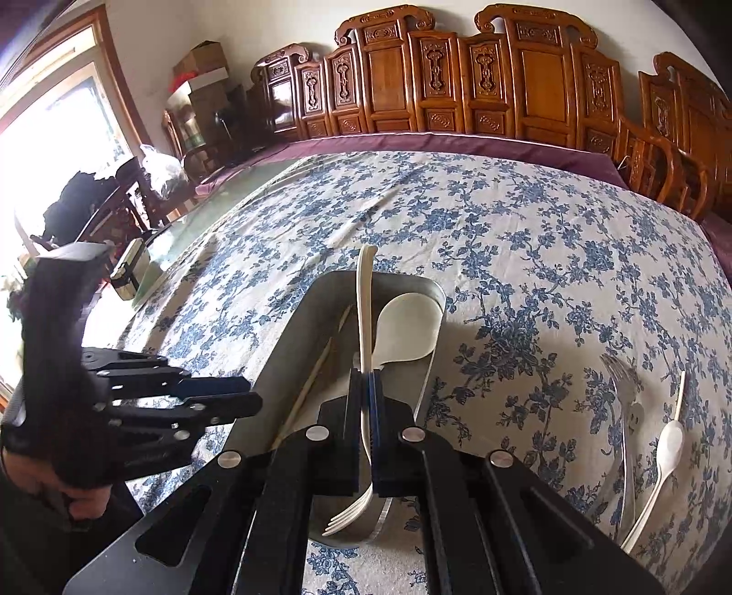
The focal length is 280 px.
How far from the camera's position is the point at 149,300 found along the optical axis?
42.3 cm

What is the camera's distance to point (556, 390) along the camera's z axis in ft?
0.620

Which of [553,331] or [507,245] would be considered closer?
[553,331]

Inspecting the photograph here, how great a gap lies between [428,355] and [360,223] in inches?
9.66

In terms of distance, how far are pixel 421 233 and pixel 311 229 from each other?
175mm

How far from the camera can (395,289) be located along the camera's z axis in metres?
0.251

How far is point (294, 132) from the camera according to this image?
1410 millimetres

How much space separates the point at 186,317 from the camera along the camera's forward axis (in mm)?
362

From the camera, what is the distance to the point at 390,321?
239 millimetres

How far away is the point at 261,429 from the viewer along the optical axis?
20.4cm

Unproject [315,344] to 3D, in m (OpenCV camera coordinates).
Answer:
(-0.047, 0.034, 0.267)

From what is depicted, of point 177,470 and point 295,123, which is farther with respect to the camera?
point 295,123

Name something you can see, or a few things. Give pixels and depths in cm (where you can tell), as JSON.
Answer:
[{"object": "thin chopstick", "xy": [304, 391], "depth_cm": 24.3}, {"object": "small white spoon", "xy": [670, 440]}, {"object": "grey metal tray", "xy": [293, 330], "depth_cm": 23.9}, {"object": "small metal box", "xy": [131, 270], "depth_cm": 46.1}, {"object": "white plastic fork", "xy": [364, 293], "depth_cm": 13.2}, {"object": "metal fork", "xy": [620, 380]}]

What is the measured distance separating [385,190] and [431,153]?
0.202 m

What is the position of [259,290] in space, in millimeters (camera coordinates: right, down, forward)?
(-140, -24, 357)

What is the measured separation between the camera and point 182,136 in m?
1.303

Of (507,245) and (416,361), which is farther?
(507,245)

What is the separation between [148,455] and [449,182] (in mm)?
521
